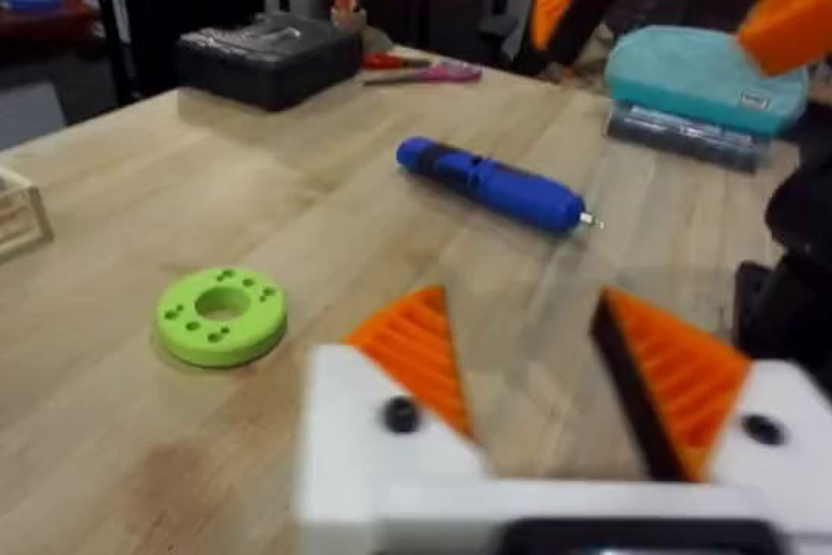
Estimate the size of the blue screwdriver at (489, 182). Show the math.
Physical span ≈ 21.6 cm
Edges: (397, 145), (591, 223)
Span in pixels = √((591 - 397)² + (223 - 145)²) = 209 px
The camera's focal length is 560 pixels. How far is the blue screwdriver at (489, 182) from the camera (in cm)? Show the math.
Depth = focal length · physical span / span in pixels = 560 · 21.6 / 209 = 57.9 cm
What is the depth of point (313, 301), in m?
0.438
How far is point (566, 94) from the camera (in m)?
0.885
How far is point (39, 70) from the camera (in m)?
1.391
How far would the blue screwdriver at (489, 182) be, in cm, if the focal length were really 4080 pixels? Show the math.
Depth = focal length · physical span / span in pixels = 4080 · 21.6 / 209 = 421.7 cm
